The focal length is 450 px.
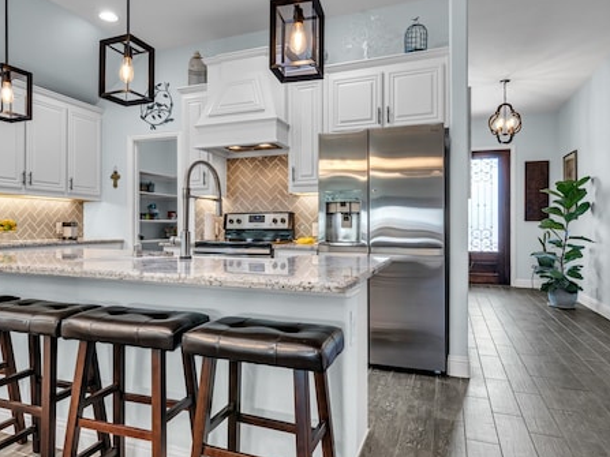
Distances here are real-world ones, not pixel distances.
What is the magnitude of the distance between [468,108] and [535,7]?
1695 millimetres

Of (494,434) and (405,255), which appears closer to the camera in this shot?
(494,434)

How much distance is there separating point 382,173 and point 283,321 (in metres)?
2.10

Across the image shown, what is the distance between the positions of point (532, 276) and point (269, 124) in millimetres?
5896

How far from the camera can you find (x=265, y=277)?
151cm

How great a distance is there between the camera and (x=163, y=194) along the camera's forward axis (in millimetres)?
5859

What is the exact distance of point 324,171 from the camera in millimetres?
3724

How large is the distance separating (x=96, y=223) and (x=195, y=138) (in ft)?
6.23

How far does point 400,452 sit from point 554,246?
236 inches

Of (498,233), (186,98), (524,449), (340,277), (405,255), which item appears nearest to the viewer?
(340,277)

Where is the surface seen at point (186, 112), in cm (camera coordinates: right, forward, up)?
(-129, 474, 125)

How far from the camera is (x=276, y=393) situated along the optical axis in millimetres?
1735

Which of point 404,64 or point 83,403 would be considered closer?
point 83,403

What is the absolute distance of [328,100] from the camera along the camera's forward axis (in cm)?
416

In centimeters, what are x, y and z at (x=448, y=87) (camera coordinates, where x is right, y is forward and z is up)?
(115, 377, 114)

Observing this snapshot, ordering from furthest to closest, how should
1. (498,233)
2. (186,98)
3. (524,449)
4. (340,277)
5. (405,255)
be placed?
(498,233)
(186,98)
(405,255)
(524,449)
(340,277)

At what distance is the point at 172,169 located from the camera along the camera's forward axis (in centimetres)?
643

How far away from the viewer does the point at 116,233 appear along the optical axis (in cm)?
524

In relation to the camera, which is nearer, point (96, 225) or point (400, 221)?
point (400, 221)

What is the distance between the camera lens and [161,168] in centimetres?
625

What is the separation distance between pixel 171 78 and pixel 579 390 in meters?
4.91

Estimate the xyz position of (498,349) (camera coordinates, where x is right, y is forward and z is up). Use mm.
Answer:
(1696, 4078, -1077)

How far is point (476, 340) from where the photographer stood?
441 centimetres
